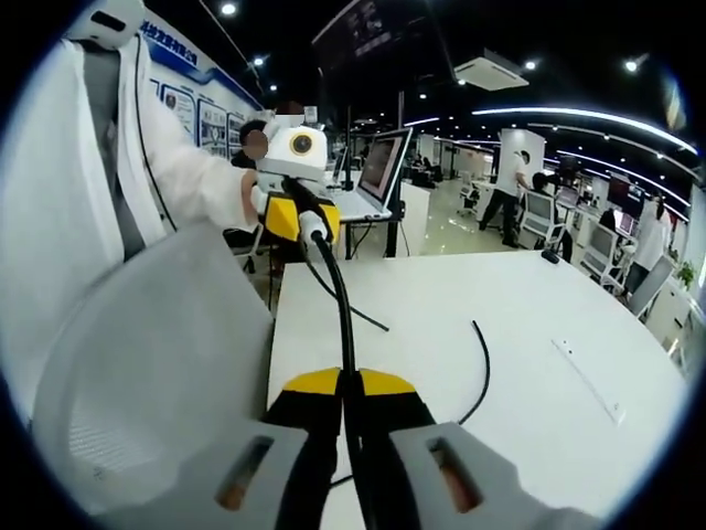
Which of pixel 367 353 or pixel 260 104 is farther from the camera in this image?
pixel 260 104

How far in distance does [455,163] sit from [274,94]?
4343 mm

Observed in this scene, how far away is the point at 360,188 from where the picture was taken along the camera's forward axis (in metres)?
0.832

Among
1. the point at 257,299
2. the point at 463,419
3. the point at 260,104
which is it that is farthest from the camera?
the point at 260,104

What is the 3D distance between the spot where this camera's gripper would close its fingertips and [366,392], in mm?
45

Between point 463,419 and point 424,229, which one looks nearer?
point 463,419

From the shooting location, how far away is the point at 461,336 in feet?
1.321

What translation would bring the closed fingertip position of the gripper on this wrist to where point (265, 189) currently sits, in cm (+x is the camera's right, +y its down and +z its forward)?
(-9.9, -14.5, 10.5)

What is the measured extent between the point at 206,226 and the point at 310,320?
0.262m

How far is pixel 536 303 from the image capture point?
19.03 inches

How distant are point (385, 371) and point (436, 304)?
0.226 meters

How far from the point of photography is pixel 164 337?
197 millimetres

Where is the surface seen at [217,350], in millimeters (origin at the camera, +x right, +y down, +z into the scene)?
(-191, 119, 274)

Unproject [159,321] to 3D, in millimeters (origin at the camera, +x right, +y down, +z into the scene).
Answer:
(-226, 65, 196)

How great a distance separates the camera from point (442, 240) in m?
2.939

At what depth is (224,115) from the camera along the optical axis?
88.34 inches

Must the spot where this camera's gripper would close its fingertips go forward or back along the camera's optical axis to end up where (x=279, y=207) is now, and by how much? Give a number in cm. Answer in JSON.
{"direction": "forward", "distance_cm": 6.3}

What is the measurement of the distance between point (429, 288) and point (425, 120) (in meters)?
5.584

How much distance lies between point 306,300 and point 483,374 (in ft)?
1.278

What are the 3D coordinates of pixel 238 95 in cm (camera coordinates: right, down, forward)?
(-172.4, -258.7, 249.4)

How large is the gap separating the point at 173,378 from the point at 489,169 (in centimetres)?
590.7

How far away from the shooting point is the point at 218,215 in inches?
12.42

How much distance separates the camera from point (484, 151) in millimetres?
4391

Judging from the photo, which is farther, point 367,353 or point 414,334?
point 414,334

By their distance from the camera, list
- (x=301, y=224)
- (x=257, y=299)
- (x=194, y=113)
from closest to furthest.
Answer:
(x=301, y=224) → (x=257, y=299) → (x=194, y=113)

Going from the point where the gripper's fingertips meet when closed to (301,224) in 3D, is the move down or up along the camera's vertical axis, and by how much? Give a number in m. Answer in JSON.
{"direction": "up", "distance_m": 0.095}

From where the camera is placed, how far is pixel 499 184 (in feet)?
9.480
